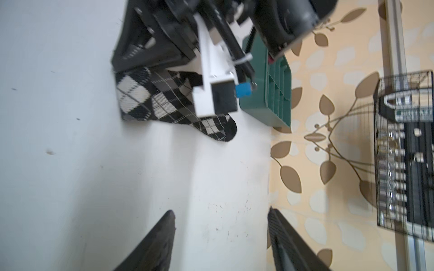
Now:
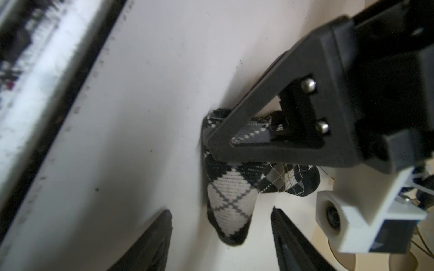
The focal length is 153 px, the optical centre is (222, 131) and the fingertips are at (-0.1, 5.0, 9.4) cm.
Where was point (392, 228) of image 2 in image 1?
[219, 90]
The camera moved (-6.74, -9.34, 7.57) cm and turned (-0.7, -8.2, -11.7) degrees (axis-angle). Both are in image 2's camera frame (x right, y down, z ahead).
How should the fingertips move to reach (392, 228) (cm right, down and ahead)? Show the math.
In image 1: (219, 90)
Lens distortion: small
Without the rotation = (219, 90) rotated by (0.7, 8.2, 11.7) degrees = (250, 90)
Parallax in x = 250 - 392 = -142 px
Pixels from centre = 250 - 222 = 28 px
Depth = (focal length * move right - pixels from centre * move ahead) / parallax = (153 * (-6.74) - 28 * 7.57) / (-142) = (-1031.22 - 211.96) / (-142) = -1243.18 / (-142) = 8.8 cm
Right of the camera ≈ 9.9 cm
Down from the camera ≈ 5.2 cm
From the fingertips = (right, down, depth) - fingertips = (9.9, 5.2, 8.8) - (-0.1, 5.0, 9.4) = (10.0, 0.2, -0.6) cm
If I closed now, would that point be between the fingertips? no
